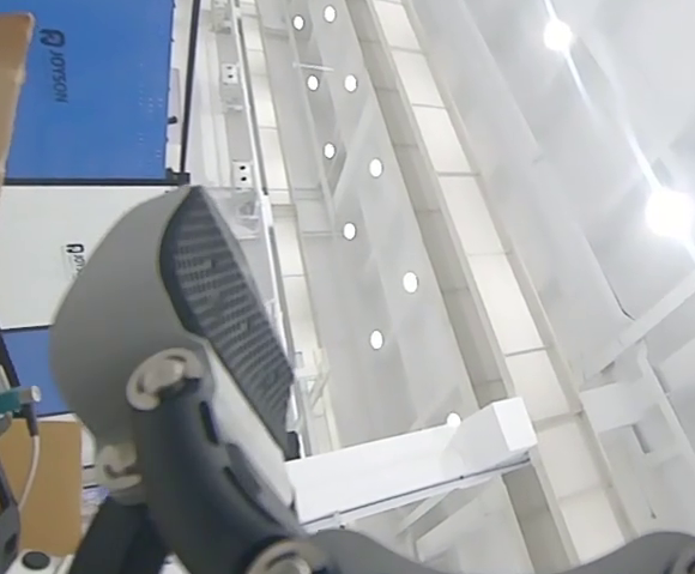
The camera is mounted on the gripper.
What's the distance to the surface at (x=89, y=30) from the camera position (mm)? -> Its depth is about 2445 mm.
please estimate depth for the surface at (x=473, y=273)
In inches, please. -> I'd say 267.4 in.
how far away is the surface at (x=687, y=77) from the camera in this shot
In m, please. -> 4.491 m.
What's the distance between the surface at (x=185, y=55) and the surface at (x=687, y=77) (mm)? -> I'd say 4265 mm.
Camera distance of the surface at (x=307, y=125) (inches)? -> It's about 358.9 in away.
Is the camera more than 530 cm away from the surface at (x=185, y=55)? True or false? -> false
